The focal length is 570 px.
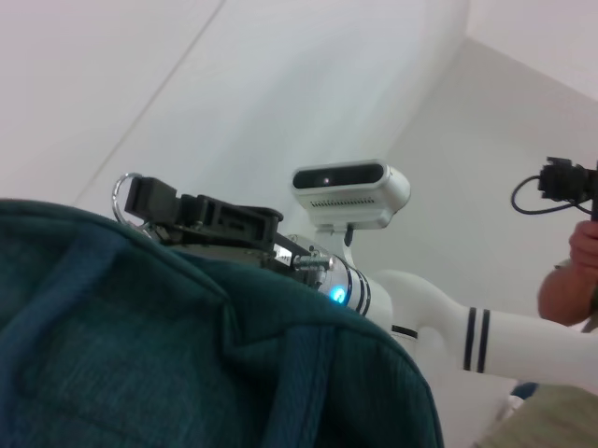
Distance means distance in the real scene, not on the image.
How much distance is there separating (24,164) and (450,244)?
1.331 m

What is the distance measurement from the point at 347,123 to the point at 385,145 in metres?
0.410

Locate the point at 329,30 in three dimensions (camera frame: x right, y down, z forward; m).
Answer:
(0.060, -0.326, 0.947)

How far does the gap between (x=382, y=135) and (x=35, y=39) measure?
1.184 metres

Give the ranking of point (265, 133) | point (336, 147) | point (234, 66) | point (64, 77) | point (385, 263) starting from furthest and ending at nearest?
1. point (385, 263)
2. point (336, 147)
3. point (265, 133)
4. point (234, 66)
5. point (64, 77)

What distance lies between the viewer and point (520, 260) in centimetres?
165.8

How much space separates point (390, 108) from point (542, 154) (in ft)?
1.809

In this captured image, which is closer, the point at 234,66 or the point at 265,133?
the point at 234,66

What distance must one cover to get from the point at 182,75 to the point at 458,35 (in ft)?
3.974

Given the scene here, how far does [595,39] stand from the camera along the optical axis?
1567mm

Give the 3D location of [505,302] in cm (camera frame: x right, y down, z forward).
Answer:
(60.5, 21.8, 163.7)

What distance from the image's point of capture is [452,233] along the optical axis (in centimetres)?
168.2

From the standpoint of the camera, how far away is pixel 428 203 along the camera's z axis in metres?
1.702

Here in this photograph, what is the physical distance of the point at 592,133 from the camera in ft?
5.661

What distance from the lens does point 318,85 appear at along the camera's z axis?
40.57 inches

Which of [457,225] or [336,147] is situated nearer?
[336,147]

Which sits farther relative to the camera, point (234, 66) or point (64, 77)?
point (234, 66)

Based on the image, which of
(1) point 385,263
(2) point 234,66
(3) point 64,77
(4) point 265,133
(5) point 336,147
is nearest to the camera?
(3) point 64,77

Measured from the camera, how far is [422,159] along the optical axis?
1.730m

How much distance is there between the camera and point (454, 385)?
1.601 metres

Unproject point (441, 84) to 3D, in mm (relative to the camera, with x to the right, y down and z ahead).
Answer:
(460, -442, 1776)

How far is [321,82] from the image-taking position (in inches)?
40.83

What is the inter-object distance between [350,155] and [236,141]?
58.5 centimetres
